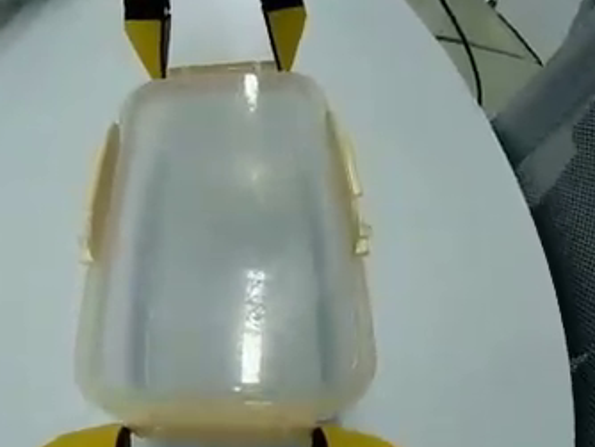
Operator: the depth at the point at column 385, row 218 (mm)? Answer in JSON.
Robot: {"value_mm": 239}
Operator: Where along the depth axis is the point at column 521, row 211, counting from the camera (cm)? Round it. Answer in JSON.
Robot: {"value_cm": 26}
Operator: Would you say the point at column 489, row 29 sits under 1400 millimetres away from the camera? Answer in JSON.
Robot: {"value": false}
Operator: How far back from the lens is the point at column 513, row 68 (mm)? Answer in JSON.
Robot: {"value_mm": 2015}
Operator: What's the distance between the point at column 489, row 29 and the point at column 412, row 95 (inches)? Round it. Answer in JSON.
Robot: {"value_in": 107}
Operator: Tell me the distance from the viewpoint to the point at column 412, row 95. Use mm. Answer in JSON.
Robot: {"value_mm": 311}
